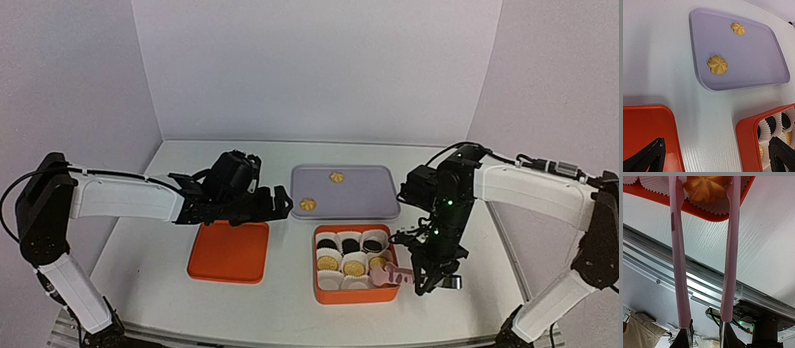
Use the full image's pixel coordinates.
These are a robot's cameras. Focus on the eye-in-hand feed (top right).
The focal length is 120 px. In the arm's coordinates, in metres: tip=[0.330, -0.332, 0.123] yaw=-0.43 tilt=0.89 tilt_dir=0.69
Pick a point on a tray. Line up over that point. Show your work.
Tray: pixel (763, 68)
Where the gripper would land: (685, 134)
Error right in the image ≈ 0.198 m
Error up in the image ≈ 0.162 m
Image right, in the arm's axes = (cos(yaw), sin(yaw)) = (cos(-0.43), sin(-0.43)) = (0.909, -0.417)
Image up, in the arm's axes = (-sin(yaw), cos(yaw)) = (0.417, 0.909)
Move = error right · image right + error up · image up = 0.198 · (0.909, -0.417) + 0.162 · (0.417, 0.909) = (0.248, 0.065) m
New position = tip + move = (0.330, -0.332) + (0.248, 0.065) = (0.578, -0.267) m
Length of the move = √(0.248² + 0.065²) = 0.256 m
Lined up before the move (within 0.02 m)? 0.256 ≥ 0.02, so no
